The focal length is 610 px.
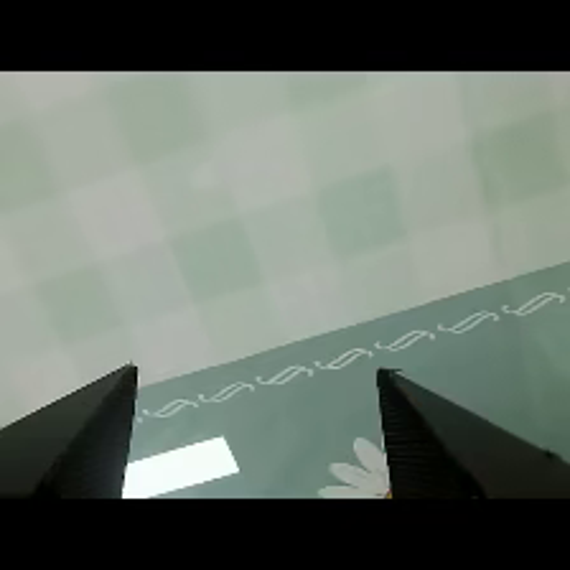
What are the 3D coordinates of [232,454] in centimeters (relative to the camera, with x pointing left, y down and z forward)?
(2.0, 9.7, 37.2)

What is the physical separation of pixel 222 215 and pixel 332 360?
103 mm

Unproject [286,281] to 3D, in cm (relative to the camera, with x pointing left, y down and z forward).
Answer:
(-1.1, -0.7, 32.5)

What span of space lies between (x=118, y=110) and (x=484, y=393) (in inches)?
9.90

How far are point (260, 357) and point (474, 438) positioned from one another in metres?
0.258

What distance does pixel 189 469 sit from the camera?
37.7 centimetres

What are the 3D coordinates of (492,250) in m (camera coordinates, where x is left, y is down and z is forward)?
(-0.118, -0.023, 0.317)

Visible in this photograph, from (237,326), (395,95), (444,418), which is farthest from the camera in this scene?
(237,326)

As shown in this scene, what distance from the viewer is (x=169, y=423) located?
1.190 ft

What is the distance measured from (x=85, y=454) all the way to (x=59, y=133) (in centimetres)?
23.9

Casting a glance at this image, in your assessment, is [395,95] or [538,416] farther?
[538,416]

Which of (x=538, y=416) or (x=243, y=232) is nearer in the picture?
(x=243, y=232)

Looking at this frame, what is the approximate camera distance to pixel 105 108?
0.290 metres

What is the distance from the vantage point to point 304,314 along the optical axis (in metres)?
0.333

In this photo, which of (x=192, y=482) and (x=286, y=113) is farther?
(x=192, y=482)

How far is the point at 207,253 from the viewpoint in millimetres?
319

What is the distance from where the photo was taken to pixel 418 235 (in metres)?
0.314

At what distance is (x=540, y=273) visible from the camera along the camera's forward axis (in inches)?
12.68

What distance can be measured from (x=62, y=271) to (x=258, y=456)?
159 mm

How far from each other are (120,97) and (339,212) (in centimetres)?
11.9

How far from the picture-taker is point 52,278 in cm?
32.5

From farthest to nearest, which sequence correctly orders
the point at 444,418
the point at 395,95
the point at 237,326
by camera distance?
the point at 237,326
the point at 395,95
the point at 444,418

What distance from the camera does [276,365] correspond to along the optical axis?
13.62 inches
